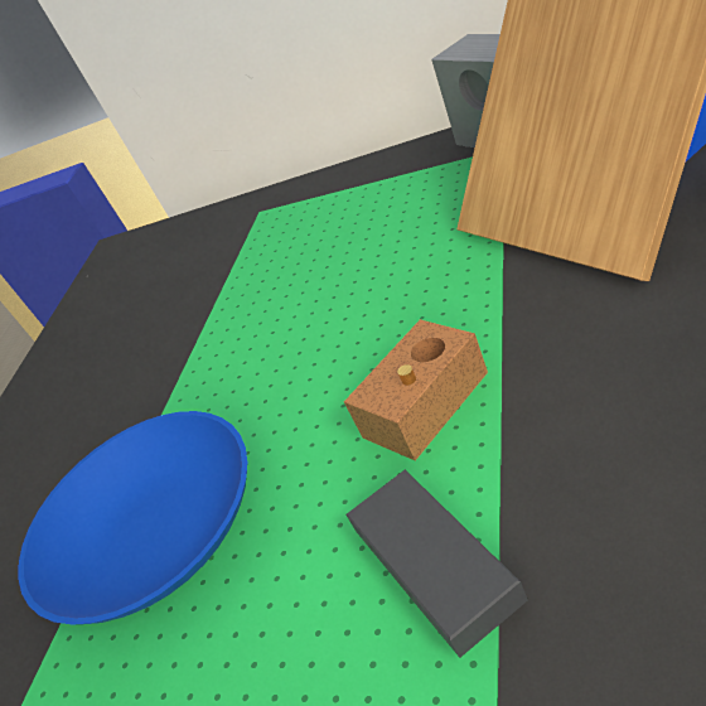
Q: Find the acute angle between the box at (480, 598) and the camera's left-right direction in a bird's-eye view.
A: 59°.
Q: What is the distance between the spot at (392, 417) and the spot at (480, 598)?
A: 9.7 cm.
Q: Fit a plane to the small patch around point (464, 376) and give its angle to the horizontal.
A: 90°.
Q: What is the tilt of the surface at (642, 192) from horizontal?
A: 51°.
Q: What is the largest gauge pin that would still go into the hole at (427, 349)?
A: 1.8 cm.
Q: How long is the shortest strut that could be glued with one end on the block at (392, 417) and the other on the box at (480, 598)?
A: 1.7 cm.
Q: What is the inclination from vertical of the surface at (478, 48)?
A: 90°.
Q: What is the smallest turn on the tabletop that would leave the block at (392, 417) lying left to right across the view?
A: 48°.
